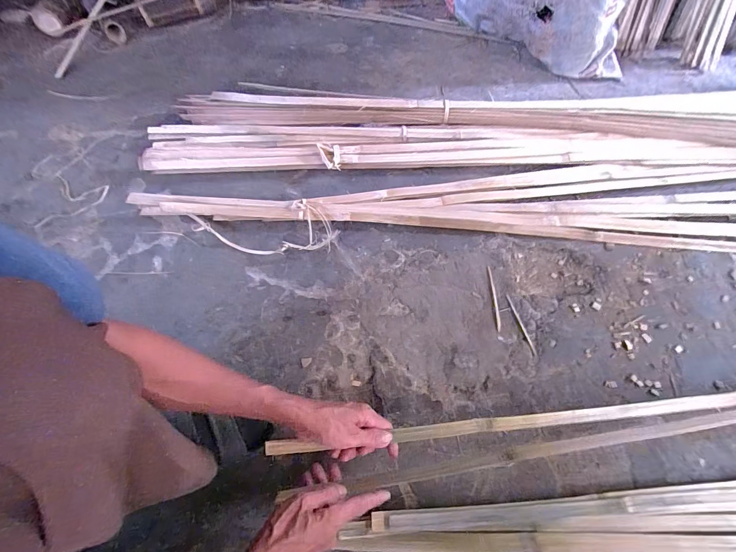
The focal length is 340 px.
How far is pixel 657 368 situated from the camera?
1.789 feet

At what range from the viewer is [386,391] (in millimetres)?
546

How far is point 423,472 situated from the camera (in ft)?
1.477

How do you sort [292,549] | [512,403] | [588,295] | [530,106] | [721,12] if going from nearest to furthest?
[292,549]
[512,403]
[588,295]
[530,106]
[721,12]

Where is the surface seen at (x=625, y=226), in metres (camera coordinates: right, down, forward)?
(0.493, -0.096, 0.657)

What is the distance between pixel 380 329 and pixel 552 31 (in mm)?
813

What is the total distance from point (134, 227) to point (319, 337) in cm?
46.4

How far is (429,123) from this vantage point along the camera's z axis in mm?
772

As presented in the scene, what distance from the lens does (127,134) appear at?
845 mm

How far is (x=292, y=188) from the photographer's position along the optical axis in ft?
2.422

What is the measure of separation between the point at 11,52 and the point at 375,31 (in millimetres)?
1083

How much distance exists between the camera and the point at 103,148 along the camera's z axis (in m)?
0.818

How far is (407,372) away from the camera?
0.559 m

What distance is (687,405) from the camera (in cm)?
49.9

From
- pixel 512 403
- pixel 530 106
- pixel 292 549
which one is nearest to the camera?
pixel 292 549

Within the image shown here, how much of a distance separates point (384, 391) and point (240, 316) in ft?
0.932

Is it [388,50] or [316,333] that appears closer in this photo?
[316,333]

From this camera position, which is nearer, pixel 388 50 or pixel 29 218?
pixel 29 218

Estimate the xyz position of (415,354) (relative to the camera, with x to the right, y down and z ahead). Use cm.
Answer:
(7.9, 13.2, 57.4)

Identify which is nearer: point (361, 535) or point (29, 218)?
point (361, 535)

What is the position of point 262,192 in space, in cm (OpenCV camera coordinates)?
(-22.8, -18.1, 74.4)

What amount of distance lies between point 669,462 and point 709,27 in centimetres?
105.3

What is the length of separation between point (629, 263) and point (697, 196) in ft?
0.804
